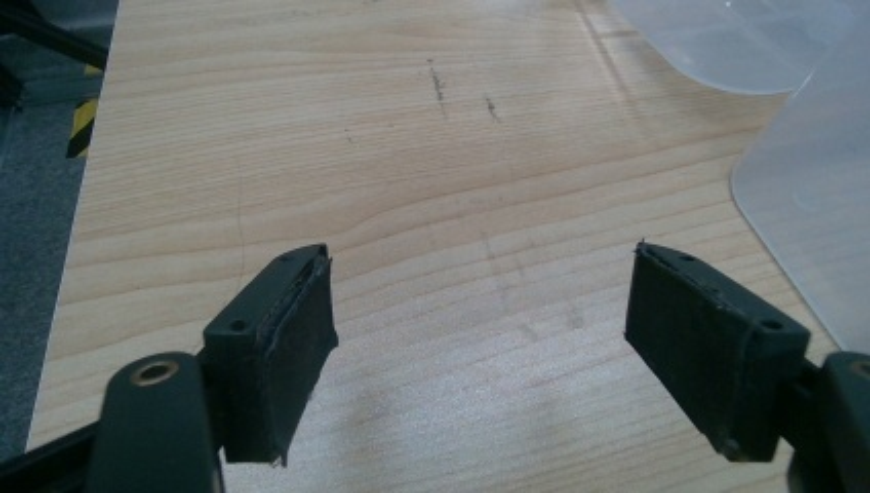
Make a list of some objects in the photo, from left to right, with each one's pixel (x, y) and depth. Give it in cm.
1. clear plastic container: [735, 46]; 20.4 cm
2. clear plastic container: [803, 185]; 15.2 cm

